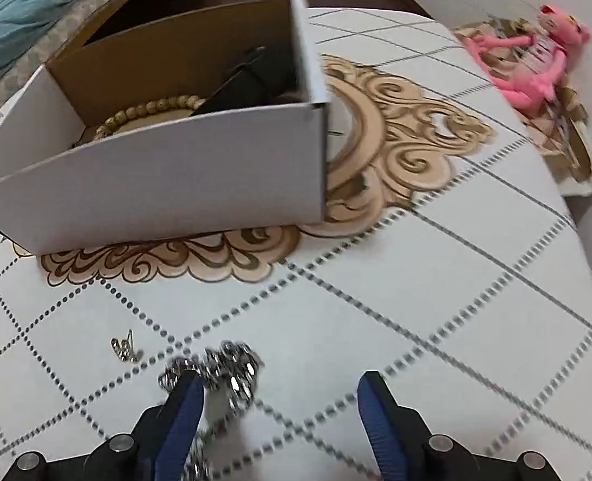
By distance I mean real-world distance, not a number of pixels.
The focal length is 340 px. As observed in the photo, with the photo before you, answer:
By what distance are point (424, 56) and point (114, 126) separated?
255 millimetres

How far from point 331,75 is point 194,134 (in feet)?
0.525

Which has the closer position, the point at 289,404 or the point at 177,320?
the point at 289,404

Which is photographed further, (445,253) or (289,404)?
(445,253)

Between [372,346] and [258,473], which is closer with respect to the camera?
[258,473]

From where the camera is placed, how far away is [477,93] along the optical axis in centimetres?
21.8

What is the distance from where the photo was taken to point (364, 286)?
0.474ft

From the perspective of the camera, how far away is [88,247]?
0.534 ft

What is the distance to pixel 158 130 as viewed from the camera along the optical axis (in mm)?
102

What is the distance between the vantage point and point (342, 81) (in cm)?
22.2

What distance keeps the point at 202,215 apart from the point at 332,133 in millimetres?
94

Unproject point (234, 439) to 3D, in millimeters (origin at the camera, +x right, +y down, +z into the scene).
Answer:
(-24, 78, 114)

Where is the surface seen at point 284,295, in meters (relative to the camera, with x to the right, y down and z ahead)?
(-0.005, 0.024, 0.144)

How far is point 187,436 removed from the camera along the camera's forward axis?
0.275ft

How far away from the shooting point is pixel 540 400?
0.111m

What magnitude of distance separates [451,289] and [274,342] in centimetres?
8.4

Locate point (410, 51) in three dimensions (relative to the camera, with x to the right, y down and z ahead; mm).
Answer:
(100, -169, 248)

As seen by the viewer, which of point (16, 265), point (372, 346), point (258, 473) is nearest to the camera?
point (258, 473)

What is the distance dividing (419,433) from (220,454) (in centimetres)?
8.1

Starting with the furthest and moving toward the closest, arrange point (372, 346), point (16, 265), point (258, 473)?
1. point (16, 265)
2. point (372, 346)
3. point (258, 473)

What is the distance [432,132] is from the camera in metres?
0.193

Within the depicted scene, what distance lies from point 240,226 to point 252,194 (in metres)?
0.026

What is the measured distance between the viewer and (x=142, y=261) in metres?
0.158
